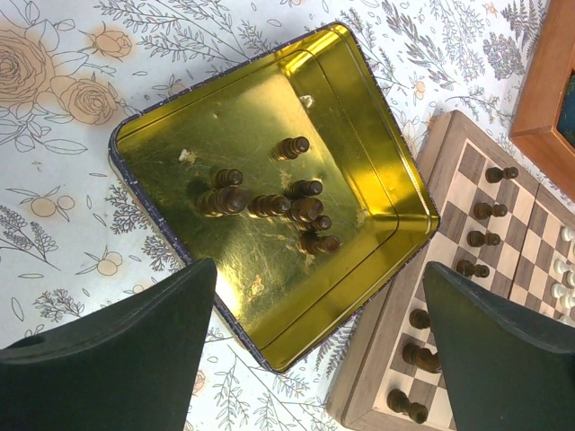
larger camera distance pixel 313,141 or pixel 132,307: Pixel 313,141
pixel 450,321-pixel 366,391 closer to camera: Pixel 450,321
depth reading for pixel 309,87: 11.6 inches
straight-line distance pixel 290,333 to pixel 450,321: 6.8 inches
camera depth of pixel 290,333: 10.7 inches
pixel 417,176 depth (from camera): 11.0 inches
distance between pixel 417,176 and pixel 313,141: 3.3 inches
